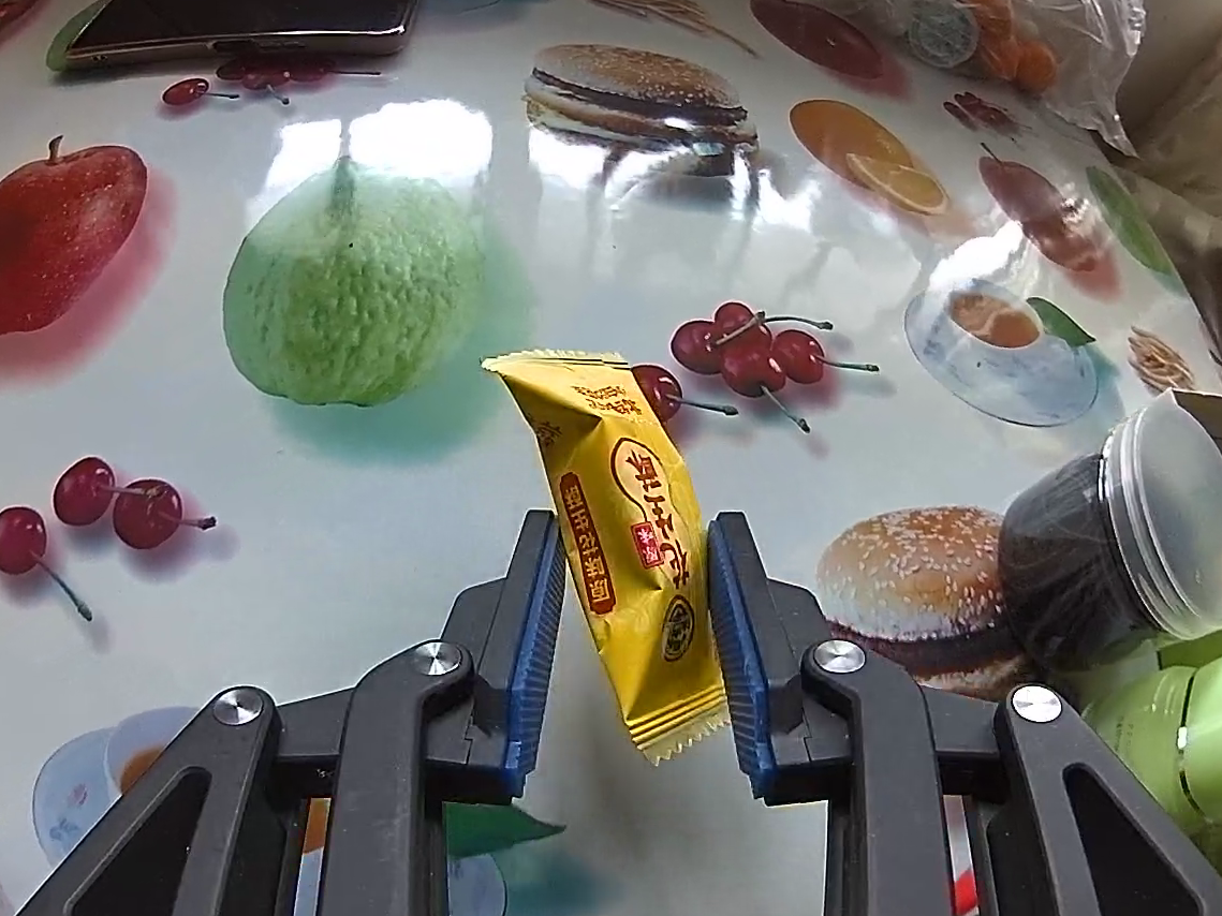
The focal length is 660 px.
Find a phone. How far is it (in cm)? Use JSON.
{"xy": [325, 5], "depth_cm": 22.2}
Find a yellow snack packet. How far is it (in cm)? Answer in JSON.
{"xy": [630, 523], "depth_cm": 10.6}
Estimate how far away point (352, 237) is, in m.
0.176
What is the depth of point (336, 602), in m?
0.126
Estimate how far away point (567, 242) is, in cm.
19.5
